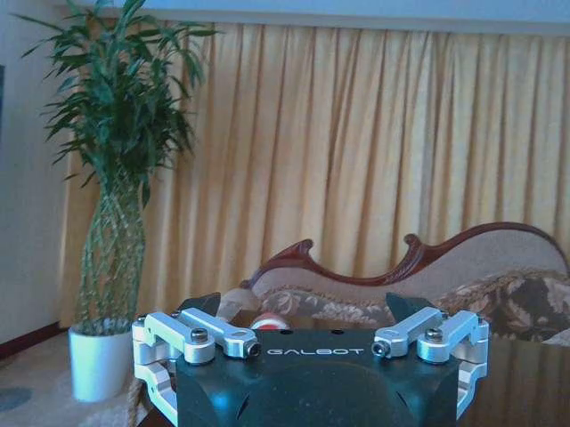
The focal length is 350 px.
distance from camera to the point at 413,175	7.8 ft
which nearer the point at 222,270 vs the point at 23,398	The point at 23,398
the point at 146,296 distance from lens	8.3 ft
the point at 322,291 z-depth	5.9 ft
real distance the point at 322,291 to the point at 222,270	3.2 ft
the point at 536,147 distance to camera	7.7 ft
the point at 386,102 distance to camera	7.9 ft
